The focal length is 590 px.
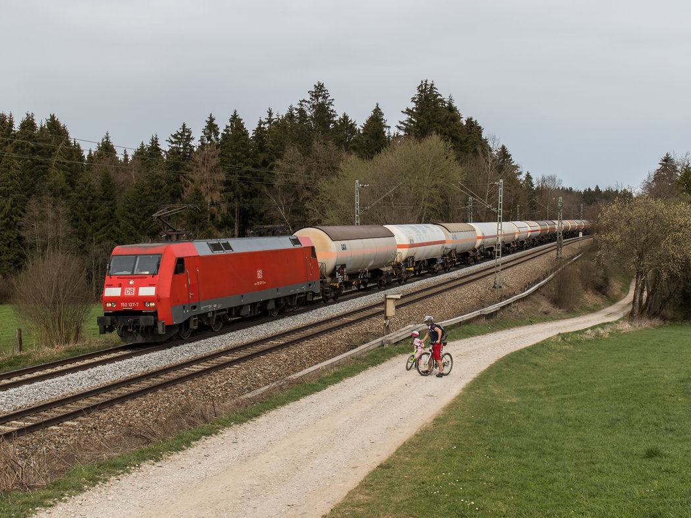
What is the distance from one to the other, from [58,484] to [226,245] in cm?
1448

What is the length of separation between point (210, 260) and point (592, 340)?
62.8 ft

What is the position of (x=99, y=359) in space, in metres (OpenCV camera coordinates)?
(-7.47, 3.07, 18.07)

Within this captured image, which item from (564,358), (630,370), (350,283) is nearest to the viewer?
(630,370)

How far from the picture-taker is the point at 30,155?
70.4 meters

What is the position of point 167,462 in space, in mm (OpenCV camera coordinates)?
(-2961, 3403, 9890)

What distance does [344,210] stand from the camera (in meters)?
62.9

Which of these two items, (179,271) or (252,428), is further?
(179,271)

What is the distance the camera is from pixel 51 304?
82.6 feet

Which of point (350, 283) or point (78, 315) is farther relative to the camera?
point (350, 283)

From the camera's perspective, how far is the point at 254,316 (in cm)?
2667

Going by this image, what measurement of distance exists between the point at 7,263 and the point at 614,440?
6289 centimetres

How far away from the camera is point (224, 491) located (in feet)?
28.6

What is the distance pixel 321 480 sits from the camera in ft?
30.2

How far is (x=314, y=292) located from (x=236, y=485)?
2043 cm

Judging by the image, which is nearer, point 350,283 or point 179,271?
point 179,271

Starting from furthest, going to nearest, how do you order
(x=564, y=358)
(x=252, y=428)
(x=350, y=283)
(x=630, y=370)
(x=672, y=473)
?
1. (x=350, y=283)
2. (x=564, y=358)
3. (x=630, y=370)
4. (x=252, y=428)
5. (x=672, y=473)

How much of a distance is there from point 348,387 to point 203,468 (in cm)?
619

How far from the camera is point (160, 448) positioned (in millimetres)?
10435

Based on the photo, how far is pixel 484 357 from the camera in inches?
820

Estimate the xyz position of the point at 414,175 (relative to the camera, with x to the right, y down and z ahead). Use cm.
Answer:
(755, -905, 6382)

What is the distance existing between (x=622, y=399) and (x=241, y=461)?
9571mm

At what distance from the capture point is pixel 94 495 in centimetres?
846
